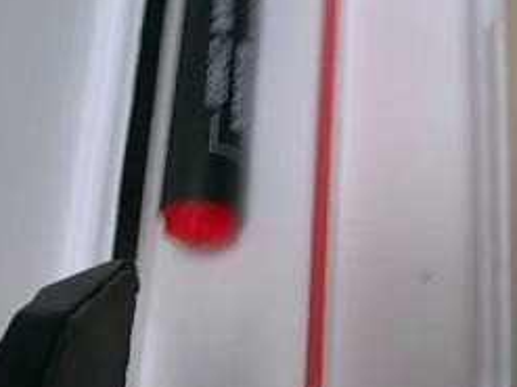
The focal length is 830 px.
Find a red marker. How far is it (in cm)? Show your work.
Location: (214, 74)
Edge pixels: (183, 21), (250, 27)
Size in pixels = sqrt((250 - 183)^2 + (27 - 21)^2) = 67 px
Actual size ≈ 1.6 cm
Depth = focal length * actual size / size in pixels = 830 * 1.6 / 67 = 19.8 cm
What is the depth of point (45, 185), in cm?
18.3
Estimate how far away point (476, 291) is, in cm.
16.8
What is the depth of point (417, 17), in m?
0.191
